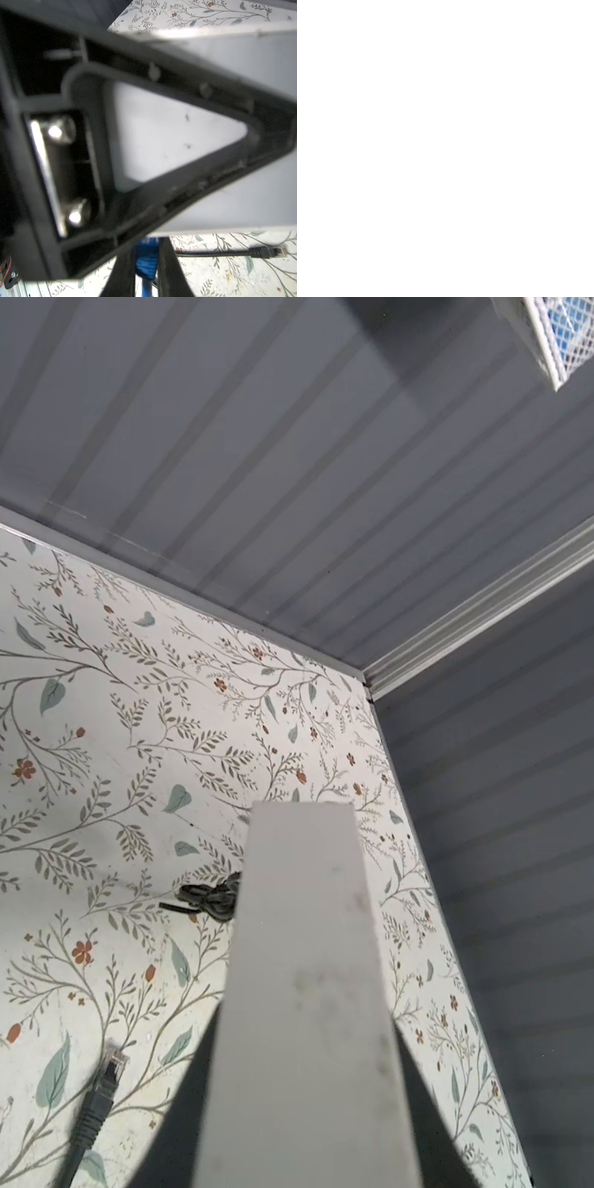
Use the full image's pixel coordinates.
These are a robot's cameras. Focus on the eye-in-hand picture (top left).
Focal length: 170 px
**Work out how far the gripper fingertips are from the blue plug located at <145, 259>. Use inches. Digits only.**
0.9

